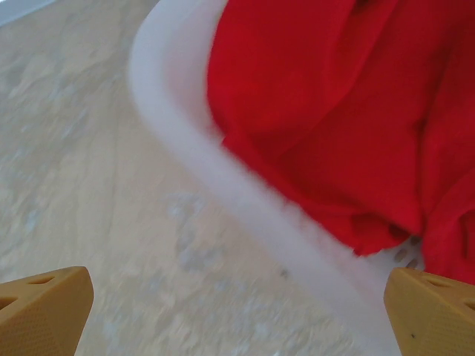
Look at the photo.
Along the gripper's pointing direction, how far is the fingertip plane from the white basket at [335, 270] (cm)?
8.1
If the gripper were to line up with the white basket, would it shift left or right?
right
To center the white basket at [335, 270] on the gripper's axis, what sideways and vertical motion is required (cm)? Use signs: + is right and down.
[6.7, 7.4]
